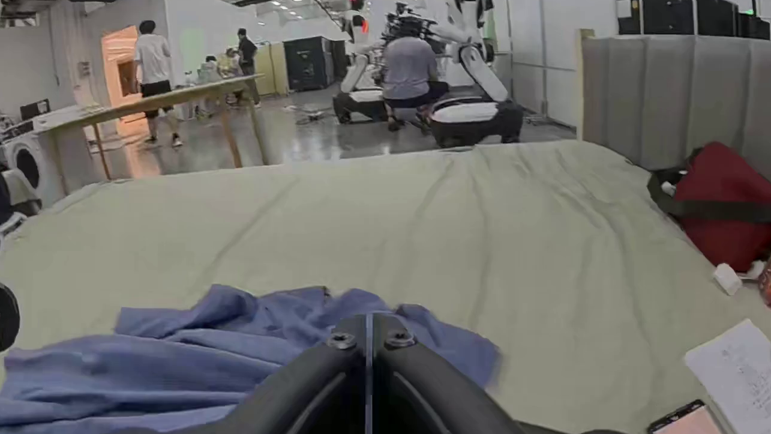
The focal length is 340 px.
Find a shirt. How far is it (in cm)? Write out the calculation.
Pixel: (411, 60)
Endpoints: (410, 36), (410, 98)
Size in the image = 98 − 36 = 62 px
Actual size ≈ 56.8 cm
Depth = focal length × actual size / size in the image = 340 × 56.8 / 62 = 311.5 cm
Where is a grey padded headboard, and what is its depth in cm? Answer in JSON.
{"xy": [651, 83], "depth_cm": 62.7}
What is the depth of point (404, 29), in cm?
292.9
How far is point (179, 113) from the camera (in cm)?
635.1
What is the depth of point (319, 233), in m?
0.638
